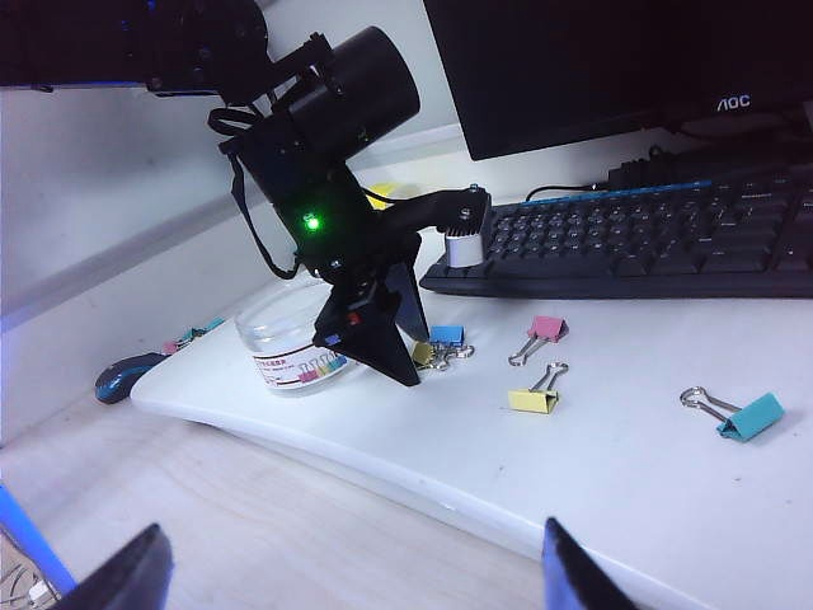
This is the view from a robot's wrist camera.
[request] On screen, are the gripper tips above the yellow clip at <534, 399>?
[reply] No.
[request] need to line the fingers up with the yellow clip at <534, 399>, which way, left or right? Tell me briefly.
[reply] For the yellow clip at <534, 399>, it's right.
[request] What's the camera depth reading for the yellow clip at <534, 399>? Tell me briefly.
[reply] That's 340 millimeters.
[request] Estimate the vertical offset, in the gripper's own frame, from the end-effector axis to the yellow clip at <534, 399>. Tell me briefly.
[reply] The gripper should go 144 millimeters down.
